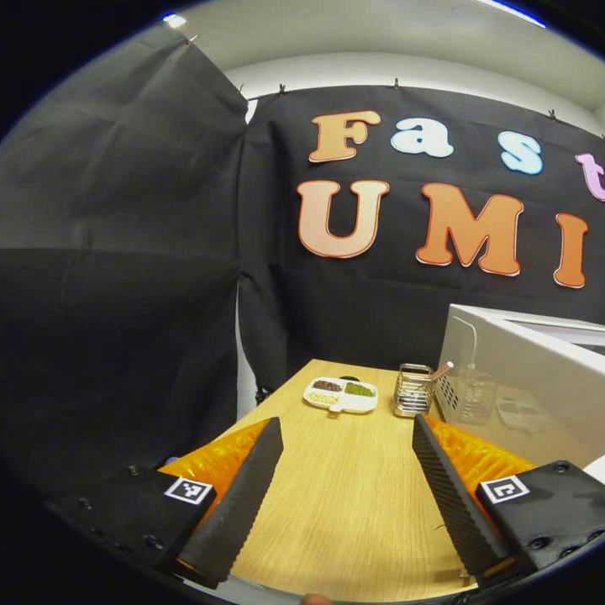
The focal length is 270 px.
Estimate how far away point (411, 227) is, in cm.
83.7
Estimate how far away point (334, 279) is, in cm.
92.5
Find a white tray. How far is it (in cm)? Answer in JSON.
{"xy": [356, 404], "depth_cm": 51.6}
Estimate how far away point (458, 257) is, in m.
0.81
